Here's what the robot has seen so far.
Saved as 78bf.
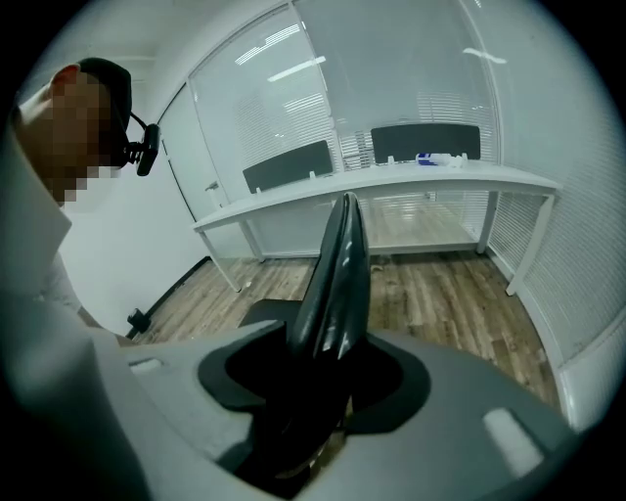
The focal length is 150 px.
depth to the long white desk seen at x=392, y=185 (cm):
46
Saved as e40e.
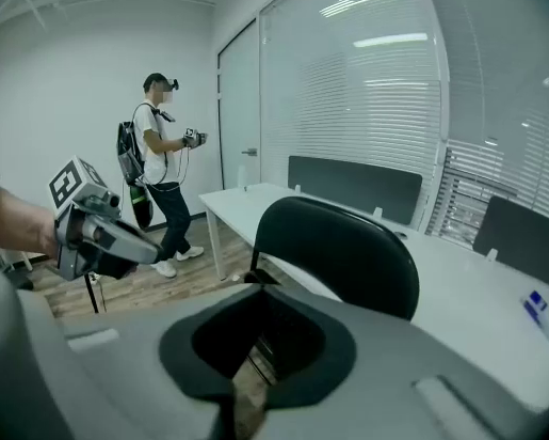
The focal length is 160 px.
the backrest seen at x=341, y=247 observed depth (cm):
31
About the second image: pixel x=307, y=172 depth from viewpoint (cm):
99
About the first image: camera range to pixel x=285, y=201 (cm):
62
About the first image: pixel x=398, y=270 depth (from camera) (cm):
107
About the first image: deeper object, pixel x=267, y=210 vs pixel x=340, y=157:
pixel x=340, y=157
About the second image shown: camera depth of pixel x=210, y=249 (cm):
170
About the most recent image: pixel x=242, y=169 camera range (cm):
100
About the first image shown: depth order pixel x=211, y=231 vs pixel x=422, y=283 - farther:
pixel x=211, y=231
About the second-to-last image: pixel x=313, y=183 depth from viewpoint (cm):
76
